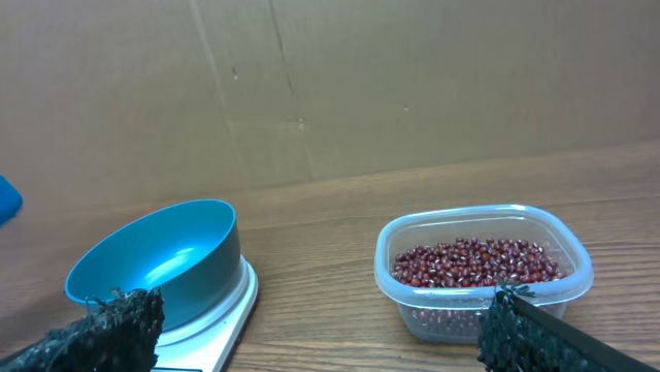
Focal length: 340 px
Prompt: To put the scale @ (196, 346) dead centre, is aiming the camera a bit more to the left the correct fix?
Response: yes

Prompt: If a hand at the photo's centre reaches for the scale @ (196, 346), does it go right or left?
Response: left

